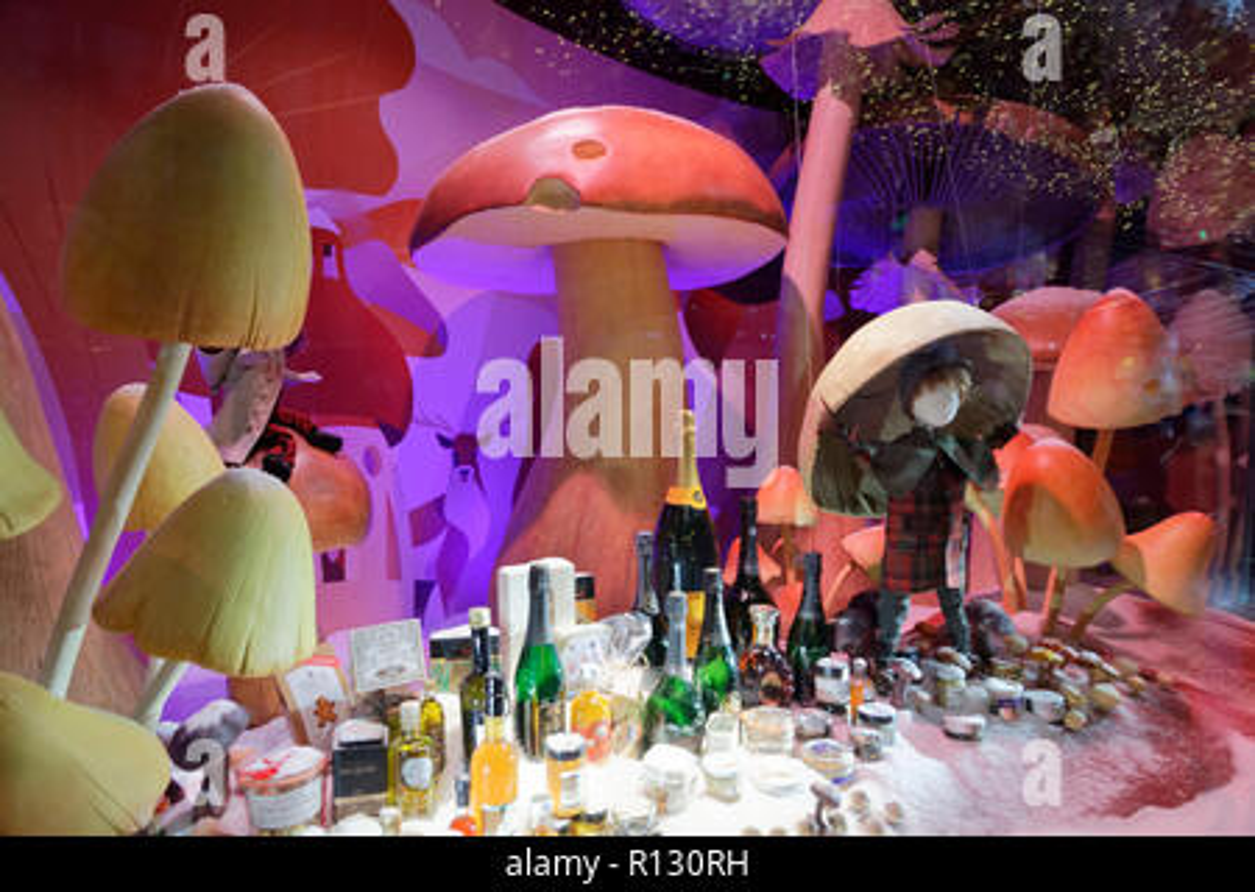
closer one (the giant mushroom sculpture at (177, 280), the red spotted mushroom at (606, 285)): giant mushroom sculpture
closer one (the small mushroom at (218, 586), the wide-brimmed hat at (879, 394)): small mushroom
closer one (the point at (252, 207), the point at (121, 6)): point at (252, 207)
straight-line distance the small mushroom at (218, 586) to the wide-brimmed hat at (879, 394) (feet): 4
range to the point at (732, 681) (feet): 6
3D dist the red spotted mushroom at (606, 285) to the point at (252, 207) (feet): 3
the point at (1052, 480) distance to camera (feet): 6
distance between the point at (732, 681) and the point at (121, 6) (feet): 6
